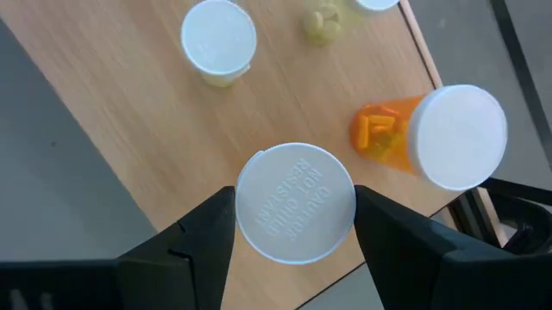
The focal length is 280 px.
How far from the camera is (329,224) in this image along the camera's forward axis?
0.10 meters

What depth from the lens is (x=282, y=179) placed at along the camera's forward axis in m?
0.10

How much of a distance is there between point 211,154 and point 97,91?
6.8cm

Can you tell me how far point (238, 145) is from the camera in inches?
6.43

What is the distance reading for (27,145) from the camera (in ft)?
0.59

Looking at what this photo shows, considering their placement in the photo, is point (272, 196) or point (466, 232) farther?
point (466, 232)

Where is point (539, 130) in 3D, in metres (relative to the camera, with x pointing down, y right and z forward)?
(-0.087, 0.997, 1.036)

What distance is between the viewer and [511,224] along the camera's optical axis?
0.25 metres

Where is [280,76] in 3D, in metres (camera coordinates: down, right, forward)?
(-0.045, 0.005, 0.163)

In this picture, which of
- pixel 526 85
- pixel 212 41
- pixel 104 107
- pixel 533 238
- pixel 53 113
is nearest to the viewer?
pixel 212 41

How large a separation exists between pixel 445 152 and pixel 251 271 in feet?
0.42

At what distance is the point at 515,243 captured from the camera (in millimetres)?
239

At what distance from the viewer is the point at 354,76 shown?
0.17 metres

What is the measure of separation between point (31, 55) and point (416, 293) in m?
0.19

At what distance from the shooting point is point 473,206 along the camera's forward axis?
0.766 feet

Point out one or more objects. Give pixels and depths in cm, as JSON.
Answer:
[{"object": "shelf", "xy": [129, 129], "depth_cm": 15.2}]

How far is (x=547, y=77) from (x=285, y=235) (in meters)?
1.44

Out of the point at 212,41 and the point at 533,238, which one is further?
the point at 533,238
